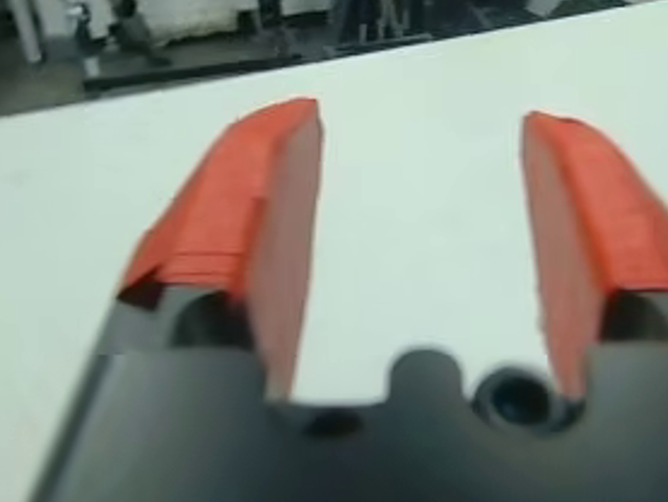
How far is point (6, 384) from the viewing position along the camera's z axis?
0.912 feet

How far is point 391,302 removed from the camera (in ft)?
1.011

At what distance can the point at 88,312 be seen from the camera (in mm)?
312

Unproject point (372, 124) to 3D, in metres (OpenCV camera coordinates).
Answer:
(0.025, -0.082, 0.468)

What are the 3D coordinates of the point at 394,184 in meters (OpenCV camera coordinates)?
(0.033, -0.036, 0.396)

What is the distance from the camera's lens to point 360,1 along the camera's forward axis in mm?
1514

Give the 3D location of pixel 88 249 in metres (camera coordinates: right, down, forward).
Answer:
(-0.113, -0.001, 0.355)

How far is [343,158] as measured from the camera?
0.425 meters

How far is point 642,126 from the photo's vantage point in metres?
0.450

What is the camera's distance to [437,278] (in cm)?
32.1

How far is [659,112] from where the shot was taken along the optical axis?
471 mm

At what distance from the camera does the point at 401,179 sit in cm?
40.1
